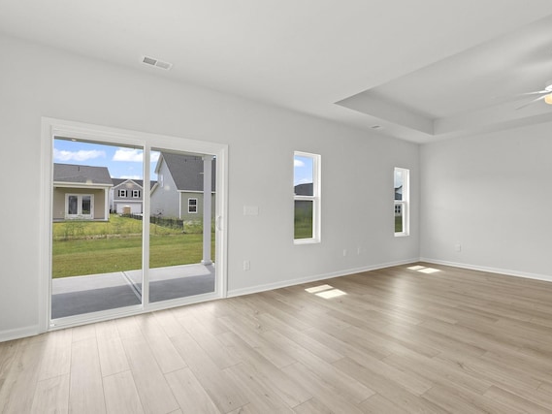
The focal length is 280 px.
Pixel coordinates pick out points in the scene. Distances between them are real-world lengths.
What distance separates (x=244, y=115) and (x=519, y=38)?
3.29 meters

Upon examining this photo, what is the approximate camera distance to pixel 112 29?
2.62 m

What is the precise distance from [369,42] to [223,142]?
7.07 ft

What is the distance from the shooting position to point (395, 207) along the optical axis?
6.26m

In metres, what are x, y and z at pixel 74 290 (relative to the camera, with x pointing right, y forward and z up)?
(-2.29, 3.32, -0.95)

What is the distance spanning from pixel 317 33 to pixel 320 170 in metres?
2.59

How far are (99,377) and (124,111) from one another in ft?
8.70

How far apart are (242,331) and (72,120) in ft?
9.14

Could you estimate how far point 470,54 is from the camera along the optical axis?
10.4 feet

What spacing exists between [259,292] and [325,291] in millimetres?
989

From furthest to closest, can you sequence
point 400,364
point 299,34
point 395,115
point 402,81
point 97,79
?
point 395,115 → point 402,81 → point 97,79 → point 299,34 → point 400,364

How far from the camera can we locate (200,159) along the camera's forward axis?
154 inches

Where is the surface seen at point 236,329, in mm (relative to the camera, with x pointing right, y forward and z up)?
(-395, 2865, -1242)

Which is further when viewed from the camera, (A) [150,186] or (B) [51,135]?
(A) [150,186]

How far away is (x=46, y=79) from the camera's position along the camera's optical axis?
9.55ft

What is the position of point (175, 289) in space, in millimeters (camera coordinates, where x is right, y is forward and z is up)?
(-1348, 3847, -1114)

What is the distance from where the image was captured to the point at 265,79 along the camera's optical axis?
350 cm

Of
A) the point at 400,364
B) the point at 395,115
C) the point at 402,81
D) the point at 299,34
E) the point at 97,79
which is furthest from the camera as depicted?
the point at 395,115

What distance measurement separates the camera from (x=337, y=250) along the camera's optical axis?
16.9ft

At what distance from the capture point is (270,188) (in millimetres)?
4314

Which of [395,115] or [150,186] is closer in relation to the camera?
[150,186]

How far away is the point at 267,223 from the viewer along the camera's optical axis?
4.28 meters
